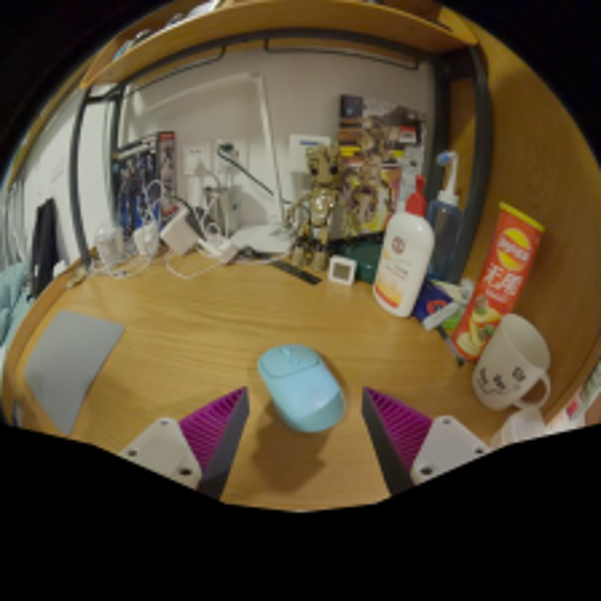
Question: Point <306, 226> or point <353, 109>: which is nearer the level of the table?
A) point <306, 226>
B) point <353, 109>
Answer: A)

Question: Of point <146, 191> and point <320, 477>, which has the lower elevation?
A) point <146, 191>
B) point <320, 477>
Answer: B)

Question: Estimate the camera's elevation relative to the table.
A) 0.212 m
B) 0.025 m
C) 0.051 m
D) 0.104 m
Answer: A)

